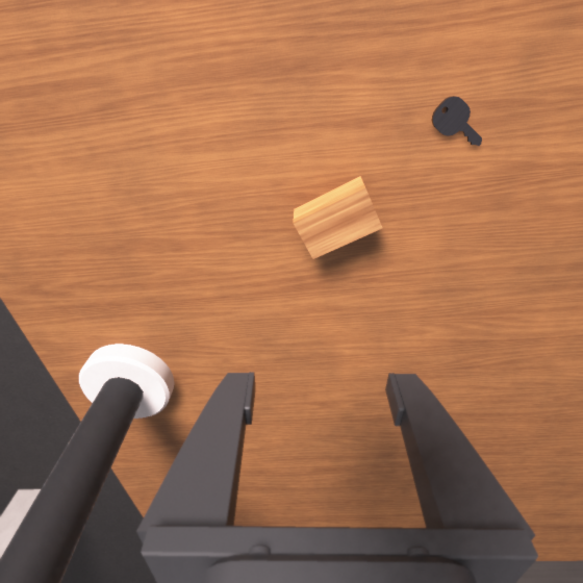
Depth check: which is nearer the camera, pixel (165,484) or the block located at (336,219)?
pixel (165,484)
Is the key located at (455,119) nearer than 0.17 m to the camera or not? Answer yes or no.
No
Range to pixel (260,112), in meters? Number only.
0.245
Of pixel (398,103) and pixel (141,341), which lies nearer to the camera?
pixel (398,103)
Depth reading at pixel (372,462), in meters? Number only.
0.456
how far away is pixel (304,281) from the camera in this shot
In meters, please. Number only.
0.316
